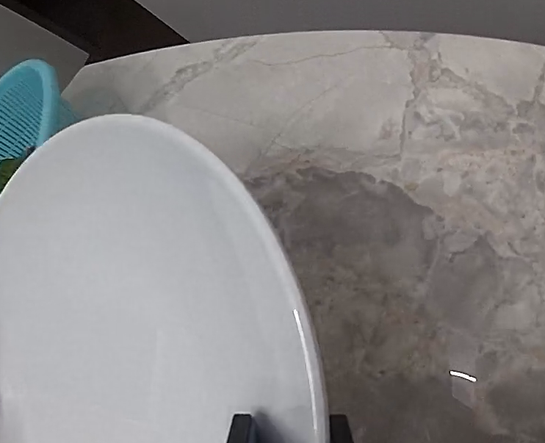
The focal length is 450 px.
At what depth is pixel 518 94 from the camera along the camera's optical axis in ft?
0.656

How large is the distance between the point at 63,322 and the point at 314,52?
21.4 centimetres

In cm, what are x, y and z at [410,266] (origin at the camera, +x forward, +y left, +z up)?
(20.4, -6.5, -2.0)

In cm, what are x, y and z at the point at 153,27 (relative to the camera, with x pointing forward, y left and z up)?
(175.9, 50.2, 84.9)

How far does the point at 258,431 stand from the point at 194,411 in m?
0.030

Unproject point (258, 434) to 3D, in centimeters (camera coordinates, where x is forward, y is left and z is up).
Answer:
(11.4, 0.4, -5.9)

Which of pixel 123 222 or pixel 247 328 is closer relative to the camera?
pixel 247 328

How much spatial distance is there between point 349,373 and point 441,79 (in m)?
0.162

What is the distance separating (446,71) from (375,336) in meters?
0.147

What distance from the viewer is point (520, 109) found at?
0.197 meters

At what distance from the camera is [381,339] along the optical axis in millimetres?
200

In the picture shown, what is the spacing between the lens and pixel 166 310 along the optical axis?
0.146 meters

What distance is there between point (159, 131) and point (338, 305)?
0.401 ft

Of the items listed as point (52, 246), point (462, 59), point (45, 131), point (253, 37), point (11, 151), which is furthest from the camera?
point (11, 151)

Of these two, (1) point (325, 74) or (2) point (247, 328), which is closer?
(2) point (247, 328)

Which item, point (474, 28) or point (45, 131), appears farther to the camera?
point (474, 28)

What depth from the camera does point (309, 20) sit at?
2.967 feet

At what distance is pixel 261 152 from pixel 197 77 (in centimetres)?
10.2

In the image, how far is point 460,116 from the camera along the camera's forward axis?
8.37 inches

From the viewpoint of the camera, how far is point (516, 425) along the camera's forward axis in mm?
156

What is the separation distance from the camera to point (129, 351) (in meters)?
0.156

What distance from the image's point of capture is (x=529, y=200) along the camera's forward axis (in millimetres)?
183

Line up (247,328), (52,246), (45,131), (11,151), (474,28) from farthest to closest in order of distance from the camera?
(474,28) → (11,151) → (45,131) → (52,246) → (247,328)
